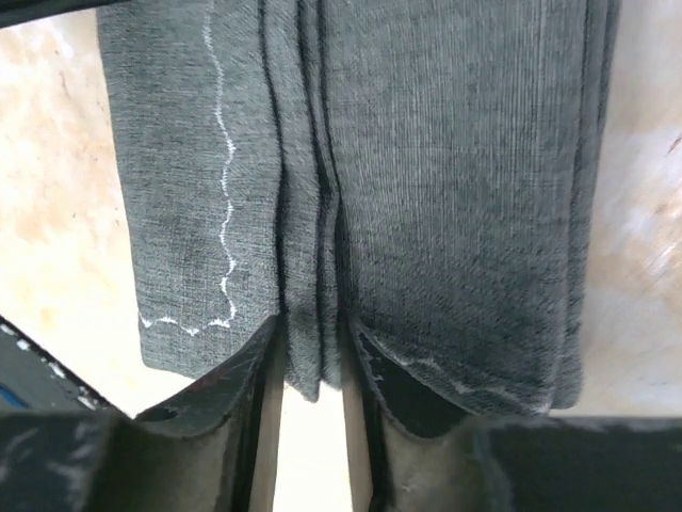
> Who is nearer to the camera, point <59, 355> or point <361, 117>? Reply in plain English.
Point <361, 117> is in front.
> Pick the farther one: point <160, 277> or point <624, 124>. Reply in plain English.
Point <160, 277> lies farther out.
> Estimate how far from the lens point <290, 80> is. No need to be exact. Reply in plain English.
About 13 centimetres from the camera.
> In this photo, does point <525, 29> lie less than 7 centimetres from the point the shot was taken from?
no
> Please tell me the depth of point <639, 181> as seen from the camera. No need to be exact. Reply in plain English.
About 11 centimetres from the camera.
> need distance point <59, 355> to point <525, 29>
No need to be exact. Reply in plain English.
Approximately 29 centimetres.
